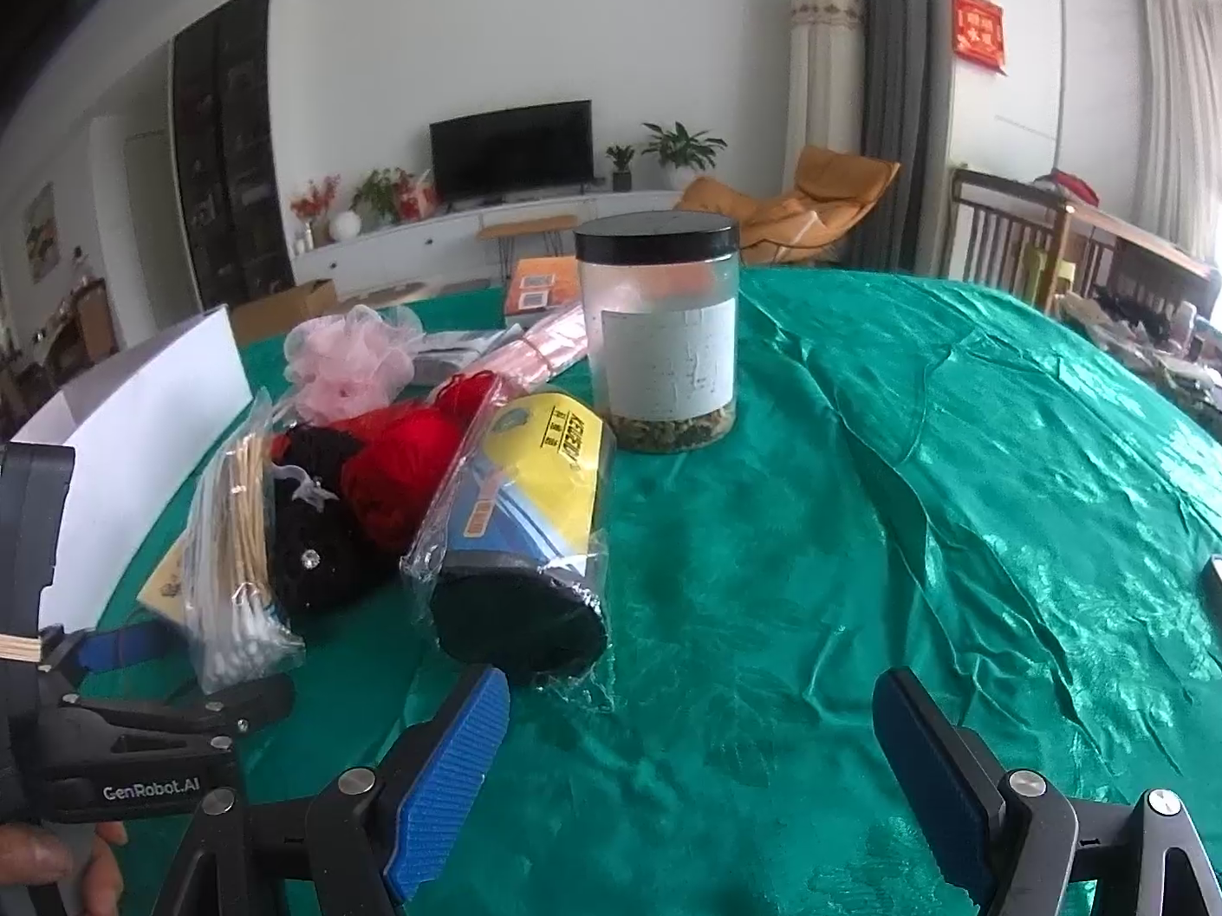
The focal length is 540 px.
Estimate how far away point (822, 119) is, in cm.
204.1
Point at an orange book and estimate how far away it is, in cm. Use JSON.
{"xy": [545, 283], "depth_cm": 47.0}
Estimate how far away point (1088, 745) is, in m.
0.14
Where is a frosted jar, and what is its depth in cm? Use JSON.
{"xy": [660, 276], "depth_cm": 22.6}
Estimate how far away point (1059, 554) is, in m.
0.22
